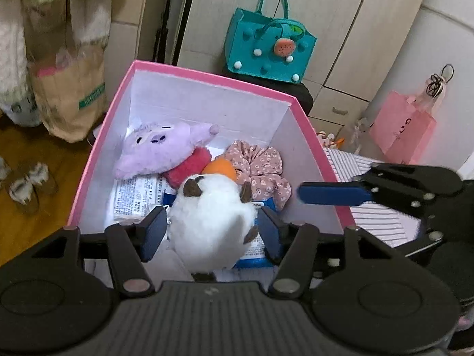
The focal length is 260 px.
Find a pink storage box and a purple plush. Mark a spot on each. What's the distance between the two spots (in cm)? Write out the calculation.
Pink storage box: pixel (255, 114), depth ≈ 32.2 cm
Purple plush: pixel (154, 148), depth ≈ 24.0 cm
Difference across the image ≈ 12.0 cm
Depth difference = 32.2 − 24.0 = 8.2 cm
Straight-line distance = √(difference across the image² + depth difference²) = √(12.0² + 8.2²) = 14.5 cm
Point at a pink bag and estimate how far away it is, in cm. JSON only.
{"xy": [403, 126], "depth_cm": 86.3}
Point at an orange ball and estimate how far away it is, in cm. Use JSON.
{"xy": [221, 165], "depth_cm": 27.6}
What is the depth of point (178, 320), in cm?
4.6
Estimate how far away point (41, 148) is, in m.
1.05
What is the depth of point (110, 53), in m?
1.08
